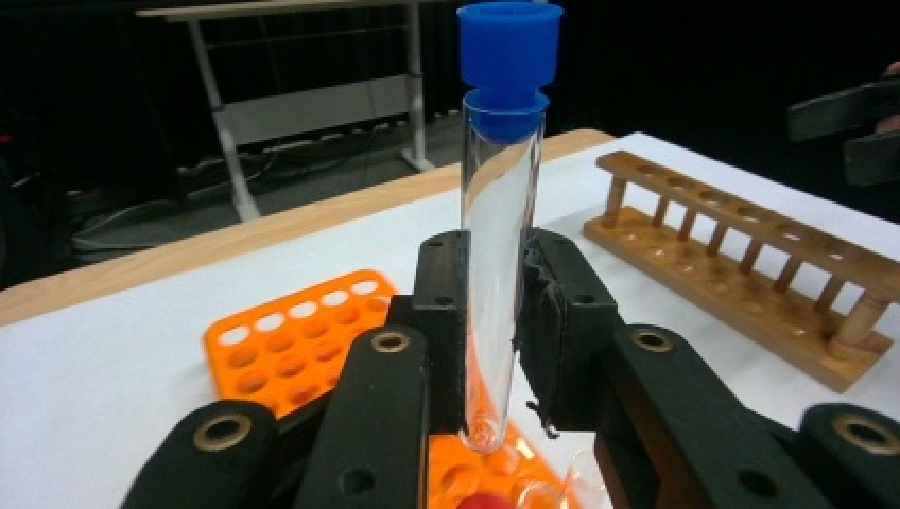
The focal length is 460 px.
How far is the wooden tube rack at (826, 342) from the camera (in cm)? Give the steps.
Actual size ≈ 8.7 cm
Edge pixels: (717, 314), (762, 208)
Size in pixels = √((762 − 717)² + (314 − 208)²) = 115 px
Depth = focal length × actual size / size in pixels = 460 × 8.7 / 115 = 34.8 cm
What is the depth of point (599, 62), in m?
1.386
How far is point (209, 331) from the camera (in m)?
0.291
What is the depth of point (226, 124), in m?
1.565
